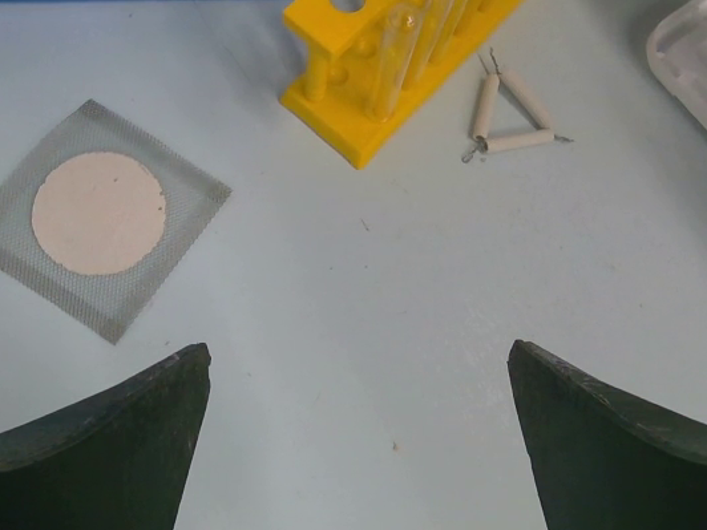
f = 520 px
Operator: Is pixel [618, 120] or pixel [13, 413] the nearer one?
Robot: Pixel [13, 413]
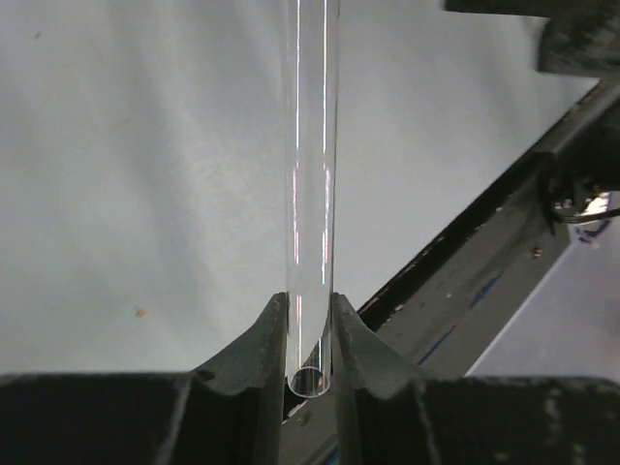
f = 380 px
Operator: Is pixel [188, 320] or pixel [80, 110] the nearer one?
Robot: Pixel [80, 110]
